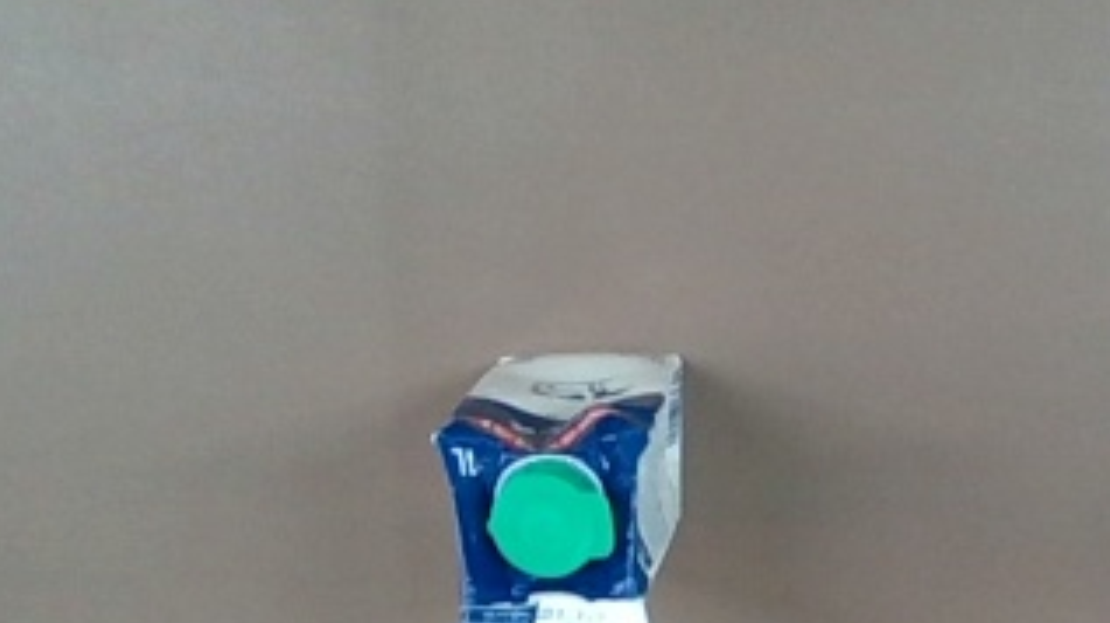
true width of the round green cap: 35 mm.
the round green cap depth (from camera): 371 mm.
